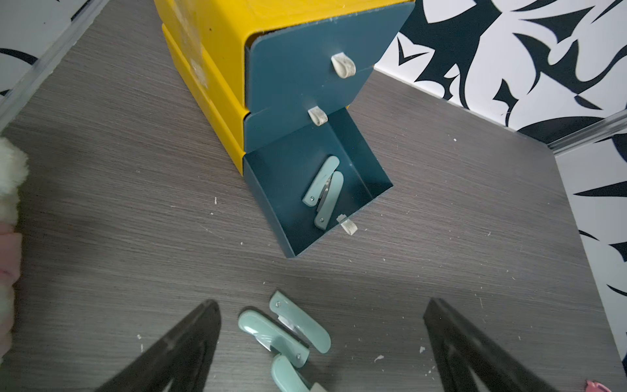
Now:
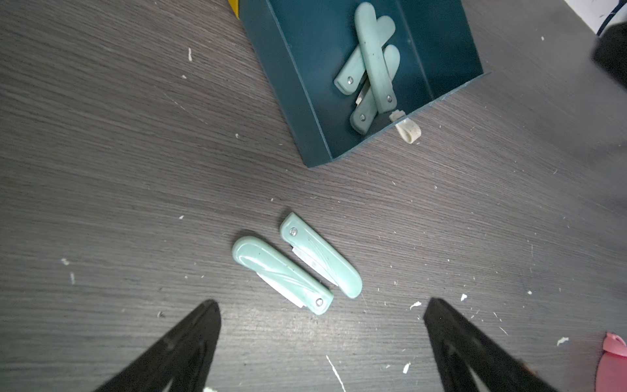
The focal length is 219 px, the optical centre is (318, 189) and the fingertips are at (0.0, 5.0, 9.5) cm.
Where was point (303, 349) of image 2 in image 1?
out of view
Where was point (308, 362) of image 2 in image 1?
out of view
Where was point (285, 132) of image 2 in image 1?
[271, 237]
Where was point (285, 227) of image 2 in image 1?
[272, 301]
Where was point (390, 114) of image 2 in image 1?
[337, 217]
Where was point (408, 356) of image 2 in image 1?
out of view
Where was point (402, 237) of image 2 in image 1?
[361, 302]
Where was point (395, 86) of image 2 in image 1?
[342, 195]
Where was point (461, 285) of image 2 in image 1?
[418, 338]
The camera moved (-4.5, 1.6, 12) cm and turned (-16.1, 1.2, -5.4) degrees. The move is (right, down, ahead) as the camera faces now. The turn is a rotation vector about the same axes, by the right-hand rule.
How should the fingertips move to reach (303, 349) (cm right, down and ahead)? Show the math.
Same point in image 1: out of view, so can't triangulate
Depth ≈ 19.3 cm
Right of the camera ≈ -1.3 cm
Down from the camera ≈ 13.2 cm
Offset = (right, down, depth) - fingertips = (-1.3, 13.2, 19.3) - (0.0, 5.0, 9.5) = (-1.3, 8.2, 9.8) cm
Between the fingers? no
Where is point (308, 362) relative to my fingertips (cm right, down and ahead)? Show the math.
Same point in image 1: out of view, so can't triangulate
Depth ≈ 19.4 cm
Right of the camera ≈ -0.9 cm
Down from the camera ≈ 14.4 cm
Offset = (right, down, depth) - fingertips = (-0.9, 14.4, 19.4) - (0.0, 5.0, 9.5) = (-0.9, 9.4, 9.9) cm
Between the fingers? no
